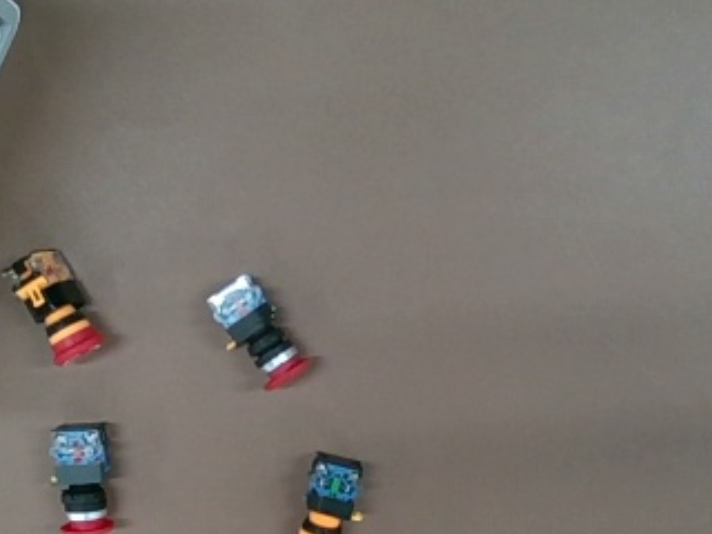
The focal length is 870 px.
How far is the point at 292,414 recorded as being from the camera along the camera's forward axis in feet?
1.993

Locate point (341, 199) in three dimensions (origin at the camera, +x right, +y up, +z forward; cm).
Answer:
(-1.1, 4.5, 60.5)

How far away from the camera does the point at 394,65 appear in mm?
605

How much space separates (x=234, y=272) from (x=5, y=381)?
0.595 ft

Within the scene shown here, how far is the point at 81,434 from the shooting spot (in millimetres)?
573

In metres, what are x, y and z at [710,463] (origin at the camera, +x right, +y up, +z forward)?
(0.258, -0.144, 0.632)

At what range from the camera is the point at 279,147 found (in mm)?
601

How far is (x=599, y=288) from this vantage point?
2.037 ft

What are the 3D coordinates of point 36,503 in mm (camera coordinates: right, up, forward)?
(-232, -171, 596)

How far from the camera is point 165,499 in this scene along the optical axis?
1.979ft

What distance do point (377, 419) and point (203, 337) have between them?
13.7 cm

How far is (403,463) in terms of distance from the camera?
61.5cm

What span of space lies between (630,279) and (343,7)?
271 mm

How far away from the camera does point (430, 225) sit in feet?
2.002

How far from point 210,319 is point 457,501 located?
0.729ft

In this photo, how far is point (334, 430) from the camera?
610 millimetres

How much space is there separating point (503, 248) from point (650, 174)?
0.112m

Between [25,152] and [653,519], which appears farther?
[653,519]

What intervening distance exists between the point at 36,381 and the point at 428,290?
0.284 m
